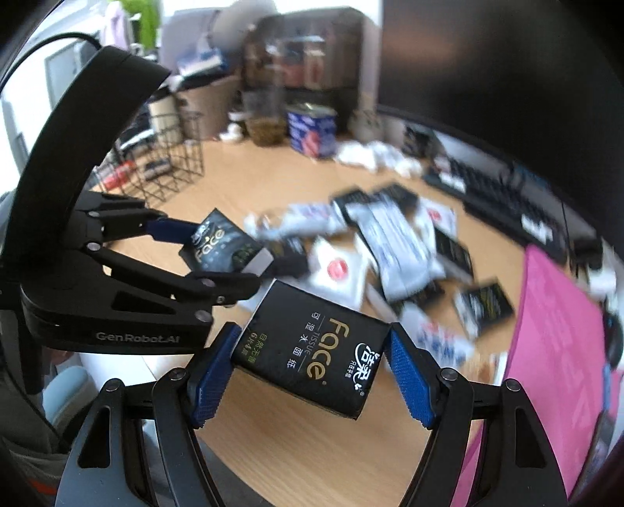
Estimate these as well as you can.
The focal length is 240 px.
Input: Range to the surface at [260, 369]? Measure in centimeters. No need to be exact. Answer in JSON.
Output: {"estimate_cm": 10}
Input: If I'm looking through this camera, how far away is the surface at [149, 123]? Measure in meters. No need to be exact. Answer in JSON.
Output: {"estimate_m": 0.75}
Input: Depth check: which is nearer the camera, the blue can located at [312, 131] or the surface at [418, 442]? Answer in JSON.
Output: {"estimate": "surface at [418, 442]"}
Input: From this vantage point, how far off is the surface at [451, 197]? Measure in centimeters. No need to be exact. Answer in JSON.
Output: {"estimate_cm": 34}
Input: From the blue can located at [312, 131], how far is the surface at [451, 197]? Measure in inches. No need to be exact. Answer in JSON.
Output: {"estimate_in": 10}
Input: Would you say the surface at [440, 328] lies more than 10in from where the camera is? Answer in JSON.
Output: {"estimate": false}
